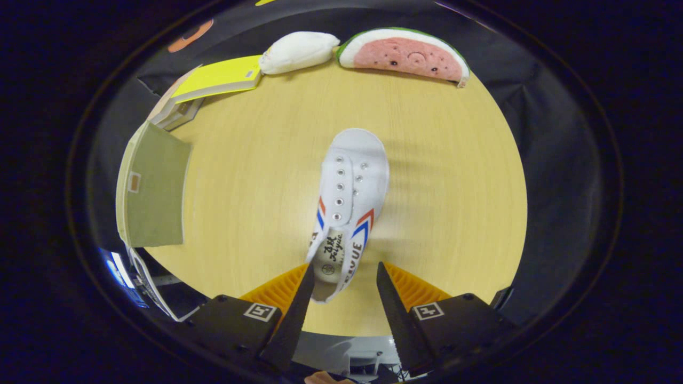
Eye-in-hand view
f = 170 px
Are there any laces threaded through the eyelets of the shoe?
No, the eyelets are empty.
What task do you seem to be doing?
Reaching for a white shoe
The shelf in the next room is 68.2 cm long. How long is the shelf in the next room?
68.2 cm
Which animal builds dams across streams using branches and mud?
Beavers build dams across streams using branches and mud.
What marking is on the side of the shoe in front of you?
It has red and blue slanted stripes on its white side.
Which is at a greater distance from the camera, the spot at (318, 113) or the spot at (409, 251)?
The spot at (318, 113)
